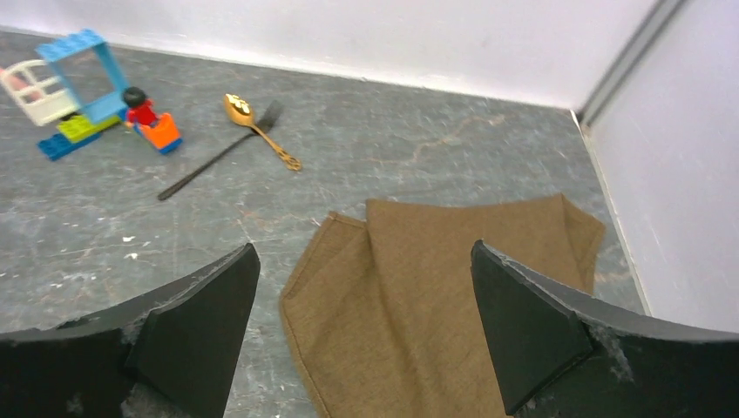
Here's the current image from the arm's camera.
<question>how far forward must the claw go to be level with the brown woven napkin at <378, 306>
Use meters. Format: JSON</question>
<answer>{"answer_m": 0.094}</answer>
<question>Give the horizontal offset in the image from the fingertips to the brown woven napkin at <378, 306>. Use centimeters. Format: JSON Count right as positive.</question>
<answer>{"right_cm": 1.3}</answer>
